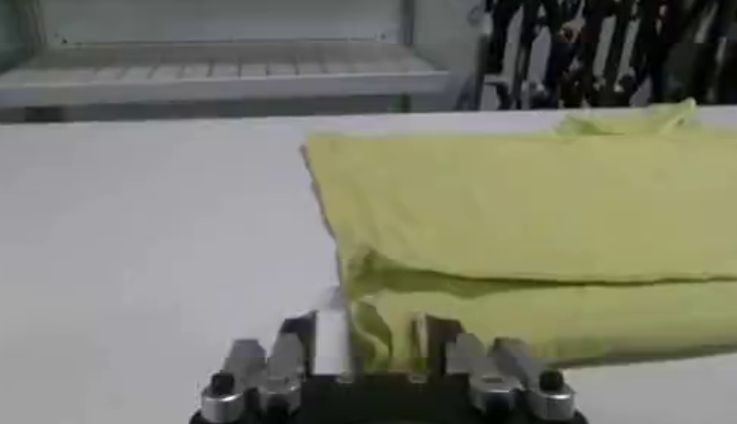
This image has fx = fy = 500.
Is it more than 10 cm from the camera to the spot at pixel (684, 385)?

Yes

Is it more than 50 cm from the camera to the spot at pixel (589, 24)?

Yes

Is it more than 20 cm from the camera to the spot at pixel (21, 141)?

Yes

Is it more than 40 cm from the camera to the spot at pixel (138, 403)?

No

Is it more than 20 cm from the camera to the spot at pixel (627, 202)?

Yes

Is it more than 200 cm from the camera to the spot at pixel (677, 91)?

No

